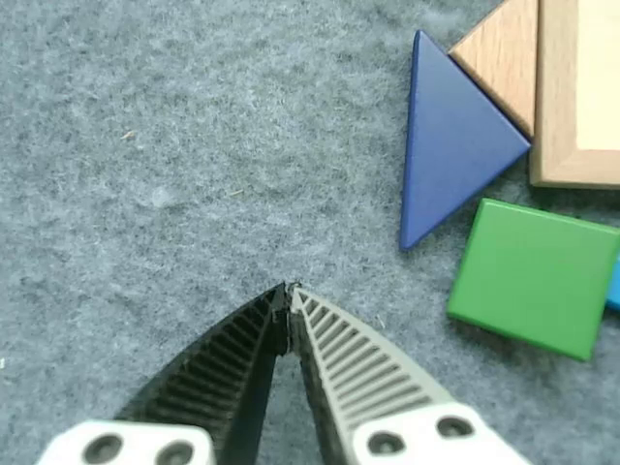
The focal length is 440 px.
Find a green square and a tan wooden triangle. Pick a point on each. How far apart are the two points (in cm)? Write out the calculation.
Green square: pixel (533, 283), depth ≈ 11.5 cm
Tan wooden triangle: pixel (496, 53), depth ≈ 12.5 cm
Gap across the image ≈ 6.4 cm
Depth gap = 12.5 - 11.5 = 1.0 cm
Straight-line distance = √(gap across the image² + depth gap²) = √(6.4² + 1.0²) = 6.5 cm
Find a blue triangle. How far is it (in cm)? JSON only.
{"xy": [461, 140], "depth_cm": 12.4}
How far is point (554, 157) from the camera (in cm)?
12.1
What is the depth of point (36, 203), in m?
0.144
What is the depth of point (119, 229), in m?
0.140
